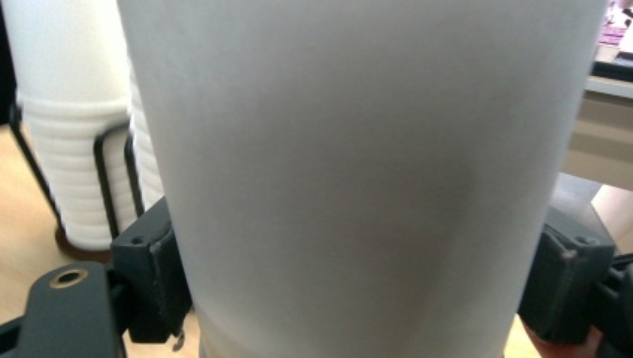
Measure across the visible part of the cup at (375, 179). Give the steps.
True size: about 6.5 cm
Opposite edges: (163, 179), (556, 179)
Size in pixels = 556 - 163 = 393 px
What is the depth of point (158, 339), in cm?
7.1
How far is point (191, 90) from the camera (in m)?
0.044
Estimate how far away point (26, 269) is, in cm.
27.4
